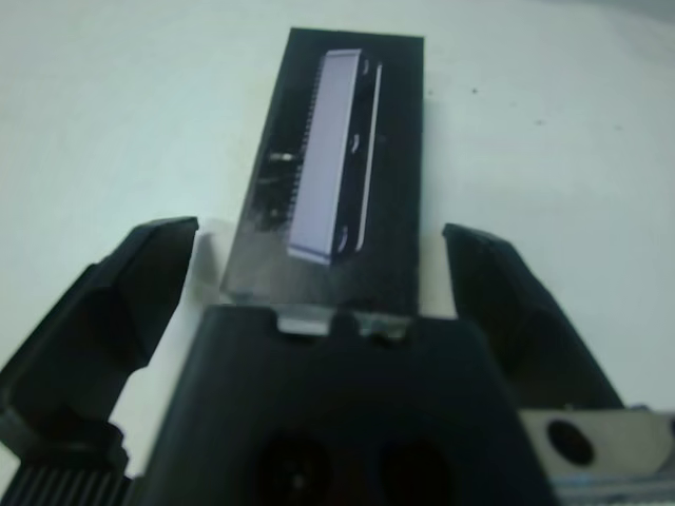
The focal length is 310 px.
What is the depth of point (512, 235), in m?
0.12
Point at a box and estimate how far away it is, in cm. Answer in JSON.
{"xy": [327, 239], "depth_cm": 9.4}
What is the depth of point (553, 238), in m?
0.12
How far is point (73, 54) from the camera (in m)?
0.17
